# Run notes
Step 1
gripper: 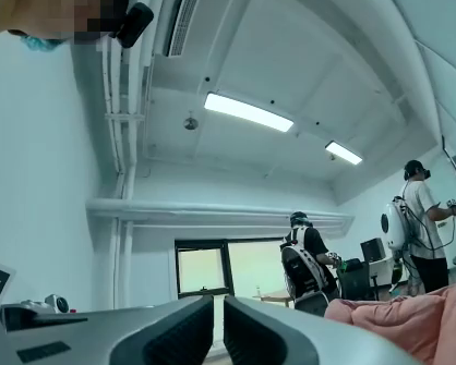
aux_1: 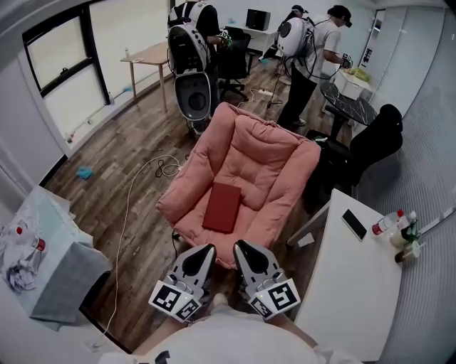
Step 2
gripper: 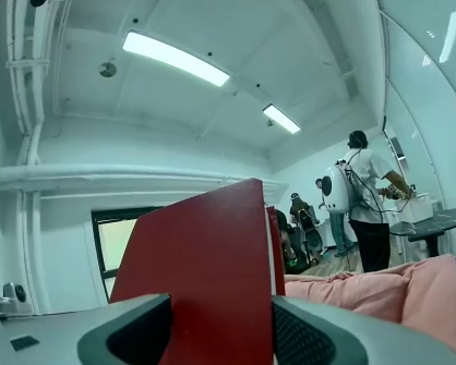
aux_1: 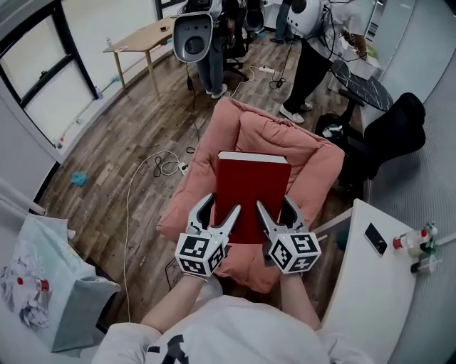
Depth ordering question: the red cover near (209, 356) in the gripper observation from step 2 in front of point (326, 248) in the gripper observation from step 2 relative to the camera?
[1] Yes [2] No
1
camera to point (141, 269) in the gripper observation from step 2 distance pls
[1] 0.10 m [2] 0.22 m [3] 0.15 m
1
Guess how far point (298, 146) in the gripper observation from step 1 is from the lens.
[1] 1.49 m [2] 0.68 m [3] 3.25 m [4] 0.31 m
3
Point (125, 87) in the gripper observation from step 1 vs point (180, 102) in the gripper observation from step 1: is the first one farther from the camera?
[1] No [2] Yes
1
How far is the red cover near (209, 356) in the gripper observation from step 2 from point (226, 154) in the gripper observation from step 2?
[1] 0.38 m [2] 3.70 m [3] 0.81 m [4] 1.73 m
2
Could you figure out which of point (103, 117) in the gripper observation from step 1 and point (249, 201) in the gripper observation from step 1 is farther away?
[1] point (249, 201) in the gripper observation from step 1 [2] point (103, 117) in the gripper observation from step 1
1
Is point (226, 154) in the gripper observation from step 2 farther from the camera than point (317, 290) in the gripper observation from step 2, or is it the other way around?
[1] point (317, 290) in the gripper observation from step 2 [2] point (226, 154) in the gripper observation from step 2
2
